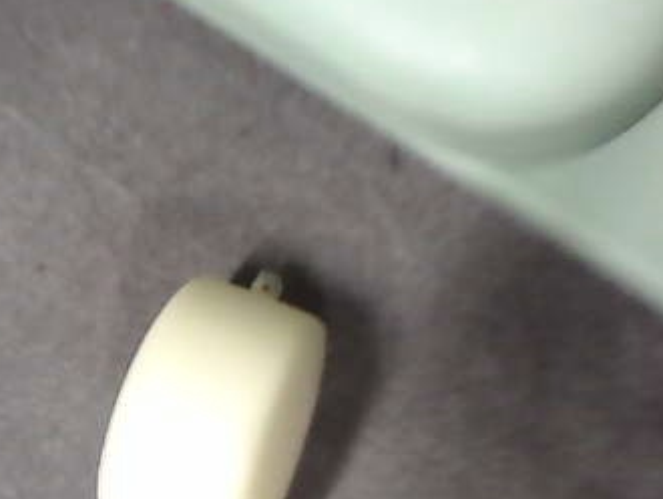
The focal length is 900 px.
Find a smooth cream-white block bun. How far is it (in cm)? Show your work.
Position in the image: (209, 425)
Edges: (121, 382), (303, 447)
Size in the image = sqrt((303 - 121)**2 + (447 - 382)**2) = 193 px
True size ~ 4.2 cm
Depth = focal length * true size / size in the image = 900 * 4.2 / 193 = 19.6 cm
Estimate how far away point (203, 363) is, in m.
0.183
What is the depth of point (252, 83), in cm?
21.5
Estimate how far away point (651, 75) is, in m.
0.116
